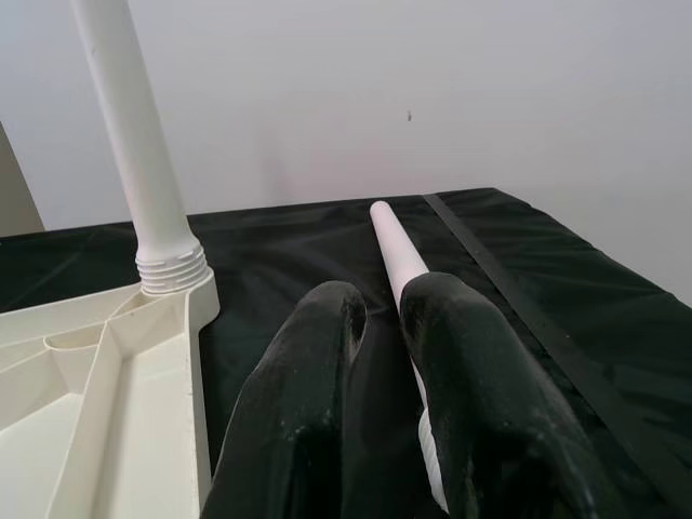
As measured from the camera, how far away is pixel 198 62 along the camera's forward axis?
53.5cm

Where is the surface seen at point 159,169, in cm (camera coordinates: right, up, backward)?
(-13.1, 5.5, -30.8)

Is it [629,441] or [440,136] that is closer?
[629,441]

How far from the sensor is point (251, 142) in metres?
0.57

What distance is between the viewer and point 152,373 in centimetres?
25.6

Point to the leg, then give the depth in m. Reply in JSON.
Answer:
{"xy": [394, 254], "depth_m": 0.356}

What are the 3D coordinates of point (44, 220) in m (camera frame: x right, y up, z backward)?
(-0.416, 0.038, -0.604)

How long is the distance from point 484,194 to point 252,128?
0.31 m

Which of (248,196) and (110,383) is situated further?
(248,196)

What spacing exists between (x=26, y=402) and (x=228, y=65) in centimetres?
42.8

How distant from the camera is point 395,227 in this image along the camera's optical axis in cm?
42.2

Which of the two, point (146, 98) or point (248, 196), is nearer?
point (146, 98)

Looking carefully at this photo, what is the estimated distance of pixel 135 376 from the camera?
255 mm

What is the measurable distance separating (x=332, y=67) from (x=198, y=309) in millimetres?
359

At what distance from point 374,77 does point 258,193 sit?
0.21 metres

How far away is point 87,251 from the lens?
478mm

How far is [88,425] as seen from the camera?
0.20m

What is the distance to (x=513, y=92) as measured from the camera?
541 millimetres
